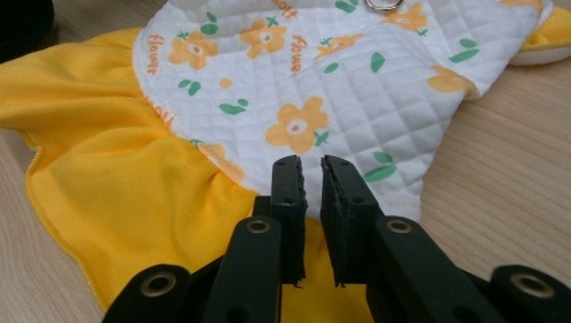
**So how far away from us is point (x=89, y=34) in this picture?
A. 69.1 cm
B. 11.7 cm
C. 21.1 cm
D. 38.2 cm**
C

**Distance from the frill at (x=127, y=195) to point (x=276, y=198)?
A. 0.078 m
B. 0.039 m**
A

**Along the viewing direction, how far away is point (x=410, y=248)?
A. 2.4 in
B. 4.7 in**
A

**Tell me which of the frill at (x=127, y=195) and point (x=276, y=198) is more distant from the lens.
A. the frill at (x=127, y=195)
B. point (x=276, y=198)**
A

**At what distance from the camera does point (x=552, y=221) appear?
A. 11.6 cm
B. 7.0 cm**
A

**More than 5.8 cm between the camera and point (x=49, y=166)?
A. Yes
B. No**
A

